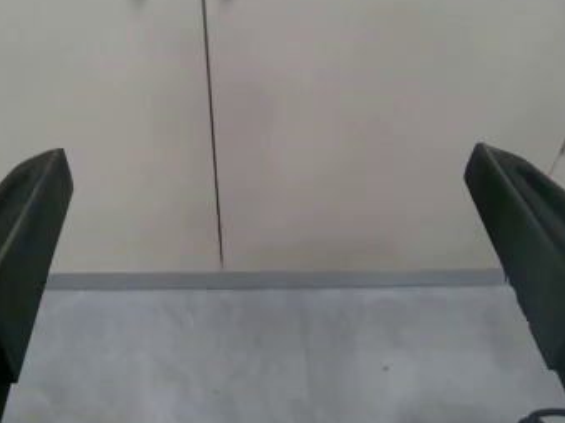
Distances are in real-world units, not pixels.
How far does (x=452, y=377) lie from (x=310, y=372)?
19.3 centimetres

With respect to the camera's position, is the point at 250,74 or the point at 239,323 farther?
the point at 239,323

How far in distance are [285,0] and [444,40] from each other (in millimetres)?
160

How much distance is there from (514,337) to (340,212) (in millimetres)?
338

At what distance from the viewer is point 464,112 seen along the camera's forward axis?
59.7 centimetres

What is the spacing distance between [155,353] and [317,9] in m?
0.518

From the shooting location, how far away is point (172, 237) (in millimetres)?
702

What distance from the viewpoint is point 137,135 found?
0.579 meters

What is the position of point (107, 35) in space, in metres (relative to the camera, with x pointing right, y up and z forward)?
(-0.166, 0.166, 0.493)

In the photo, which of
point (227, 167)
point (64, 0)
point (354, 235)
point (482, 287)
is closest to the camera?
point (64, 0)

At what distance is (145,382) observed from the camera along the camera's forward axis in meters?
0.739

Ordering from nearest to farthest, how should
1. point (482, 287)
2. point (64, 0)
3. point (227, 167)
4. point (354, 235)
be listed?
point (64, 0)
point (227, 167)
point (354, 235)
point (482, 287)

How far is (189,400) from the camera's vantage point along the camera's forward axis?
0.729m

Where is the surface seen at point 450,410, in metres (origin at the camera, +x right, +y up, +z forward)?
(0.217, -0.260, 0.746)

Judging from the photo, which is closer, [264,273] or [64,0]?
[64,0]

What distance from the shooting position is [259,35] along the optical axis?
508 mm

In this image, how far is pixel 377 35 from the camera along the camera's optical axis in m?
0.521

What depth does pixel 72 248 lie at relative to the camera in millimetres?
707

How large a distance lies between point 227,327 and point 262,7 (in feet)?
1.560

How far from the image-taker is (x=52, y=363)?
74.5 cm

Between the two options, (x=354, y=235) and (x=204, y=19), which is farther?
(x=354, y=235)

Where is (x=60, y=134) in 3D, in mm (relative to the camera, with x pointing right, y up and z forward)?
(-243, 85, 569)

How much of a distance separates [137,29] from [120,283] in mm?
449
